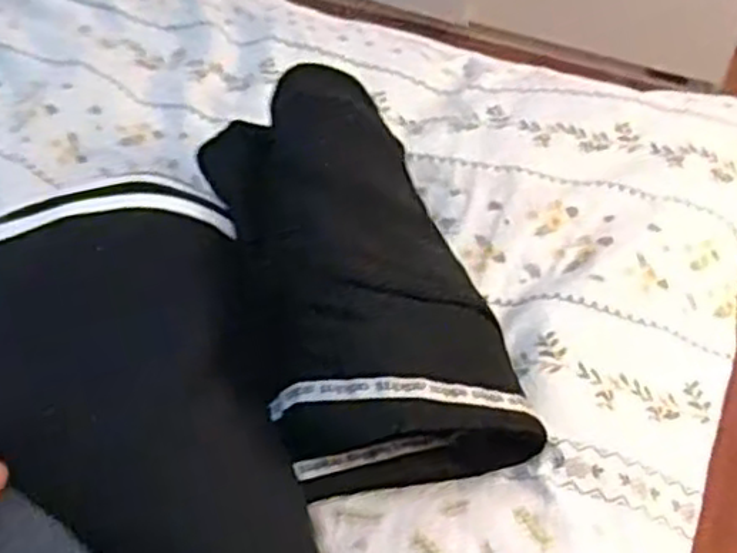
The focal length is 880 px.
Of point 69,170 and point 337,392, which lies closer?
point 337,392

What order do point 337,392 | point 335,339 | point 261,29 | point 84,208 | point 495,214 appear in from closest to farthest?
1. point 337,392
2. point 335,339
3. point 84,208
4. point 495,214
5. point 261,29

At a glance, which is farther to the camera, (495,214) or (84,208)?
(495,214)

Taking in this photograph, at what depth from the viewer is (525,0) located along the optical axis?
54.82 inches

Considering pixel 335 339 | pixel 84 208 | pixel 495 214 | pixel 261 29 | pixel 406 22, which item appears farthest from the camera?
pixel 406 22

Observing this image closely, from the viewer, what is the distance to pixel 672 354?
0.529m

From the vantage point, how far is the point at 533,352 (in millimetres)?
515

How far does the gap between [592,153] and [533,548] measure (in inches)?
11.38

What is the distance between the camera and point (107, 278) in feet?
1.588

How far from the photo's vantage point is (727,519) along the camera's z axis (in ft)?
3.566

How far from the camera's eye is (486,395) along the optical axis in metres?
0.443

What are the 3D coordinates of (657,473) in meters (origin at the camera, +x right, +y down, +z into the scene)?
(0.157, 0.107, 0.480)

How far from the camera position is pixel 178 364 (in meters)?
0.460

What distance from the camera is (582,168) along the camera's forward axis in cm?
60.3

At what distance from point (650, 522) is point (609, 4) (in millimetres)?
1054

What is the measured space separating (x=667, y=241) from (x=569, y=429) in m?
0.158

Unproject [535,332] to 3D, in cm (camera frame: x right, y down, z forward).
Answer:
(9.9, 3.3, 52.3)

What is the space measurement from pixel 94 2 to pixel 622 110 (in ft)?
1.428

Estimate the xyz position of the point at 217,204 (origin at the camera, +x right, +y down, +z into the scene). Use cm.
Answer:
(-9.0, -4.3, 52.6)

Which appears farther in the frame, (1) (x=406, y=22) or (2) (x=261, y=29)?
(1) (x=406, y=22)

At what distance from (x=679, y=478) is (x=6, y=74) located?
56.5 cm

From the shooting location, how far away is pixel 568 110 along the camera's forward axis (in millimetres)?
637

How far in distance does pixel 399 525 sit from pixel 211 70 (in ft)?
1.275
